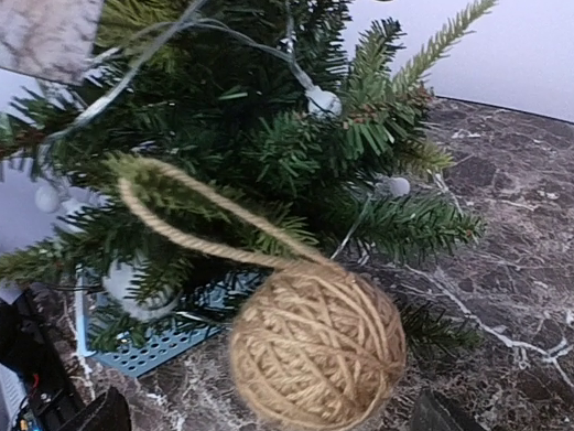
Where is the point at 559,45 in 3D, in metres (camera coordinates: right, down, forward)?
(0.400, -0.249, 0.416)

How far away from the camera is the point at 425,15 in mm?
539

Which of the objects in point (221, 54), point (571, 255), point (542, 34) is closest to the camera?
point (221, 54)

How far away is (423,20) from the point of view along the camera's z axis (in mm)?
546

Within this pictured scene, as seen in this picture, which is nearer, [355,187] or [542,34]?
[355,187]

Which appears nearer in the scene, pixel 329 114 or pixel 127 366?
pixel 329 114

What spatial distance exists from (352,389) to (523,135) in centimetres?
52.8

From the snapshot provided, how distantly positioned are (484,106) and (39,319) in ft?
2.72

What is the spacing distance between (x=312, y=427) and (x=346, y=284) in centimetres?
4.1

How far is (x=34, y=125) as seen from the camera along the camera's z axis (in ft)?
0.35

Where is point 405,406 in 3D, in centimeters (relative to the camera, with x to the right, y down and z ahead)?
(10.6, 16.5, 29.0)

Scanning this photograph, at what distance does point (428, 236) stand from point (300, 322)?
80 mm

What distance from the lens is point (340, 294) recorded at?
9.8cm

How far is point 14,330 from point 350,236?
477 mm

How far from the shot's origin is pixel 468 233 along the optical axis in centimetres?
13.9

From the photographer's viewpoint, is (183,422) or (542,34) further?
(542,34)

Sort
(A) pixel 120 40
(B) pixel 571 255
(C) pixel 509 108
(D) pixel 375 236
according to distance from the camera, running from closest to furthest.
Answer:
(A) pixel 120 40 → (D) pixel 375 236 → (B) pixel 571 255 → (C) pixel 509 108

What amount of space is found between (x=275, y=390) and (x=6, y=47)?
10.8 cm

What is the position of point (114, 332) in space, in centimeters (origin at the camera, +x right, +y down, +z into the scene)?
(-9.6, 6.5, 18.8)

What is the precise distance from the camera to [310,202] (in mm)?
186

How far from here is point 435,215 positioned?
0.484ft

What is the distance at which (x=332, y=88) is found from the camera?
0.662ft

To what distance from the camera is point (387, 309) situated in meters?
0.10
